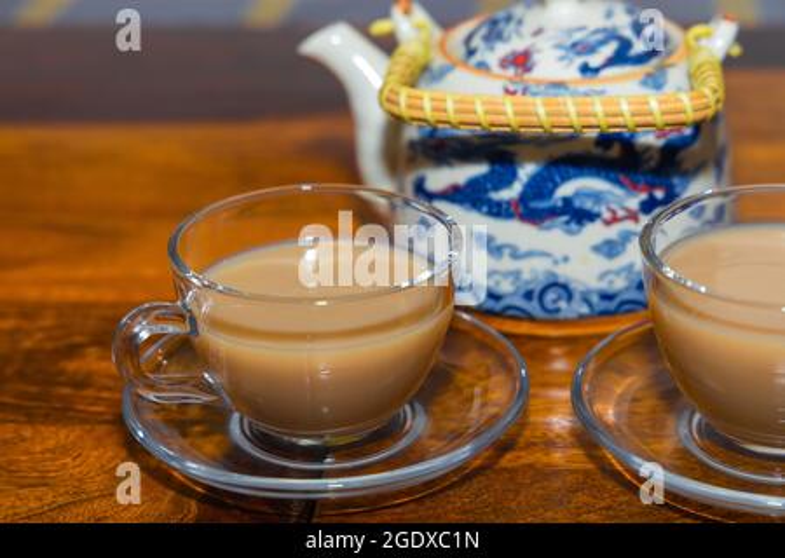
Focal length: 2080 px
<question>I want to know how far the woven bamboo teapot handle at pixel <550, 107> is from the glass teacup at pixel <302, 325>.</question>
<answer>13.3 cm</answer>
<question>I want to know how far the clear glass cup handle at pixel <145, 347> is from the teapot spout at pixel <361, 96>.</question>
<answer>14.8 cm</answer>
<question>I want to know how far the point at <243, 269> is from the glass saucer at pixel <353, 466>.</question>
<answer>8.9 cm</answer>
